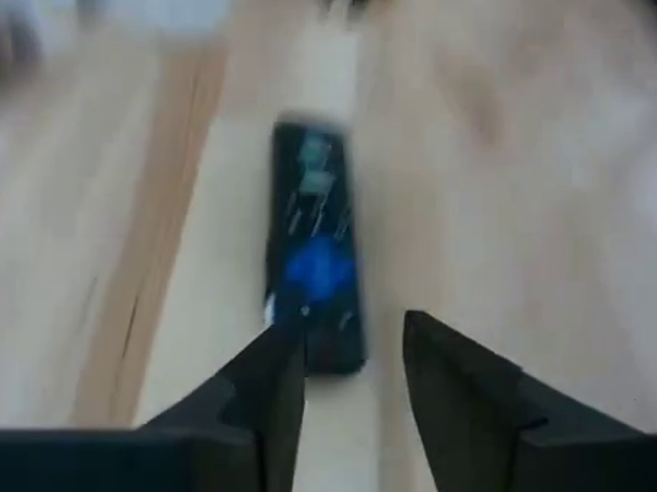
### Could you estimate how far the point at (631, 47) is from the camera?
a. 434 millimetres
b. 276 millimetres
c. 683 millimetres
a

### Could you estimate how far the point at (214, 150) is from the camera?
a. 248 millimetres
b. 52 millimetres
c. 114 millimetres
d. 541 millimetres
a

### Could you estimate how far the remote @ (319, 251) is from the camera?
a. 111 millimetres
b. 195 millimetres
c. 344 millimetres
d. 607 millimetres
b

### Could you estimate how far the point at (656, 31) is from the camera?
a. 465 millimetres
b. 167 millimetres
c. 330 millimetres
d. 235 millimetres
a

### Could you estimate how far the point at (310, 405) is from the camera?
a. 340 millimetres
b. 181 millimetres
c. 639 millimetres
b

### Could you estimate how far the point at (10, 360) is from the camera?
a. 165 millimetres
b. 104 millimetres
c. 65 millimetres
a

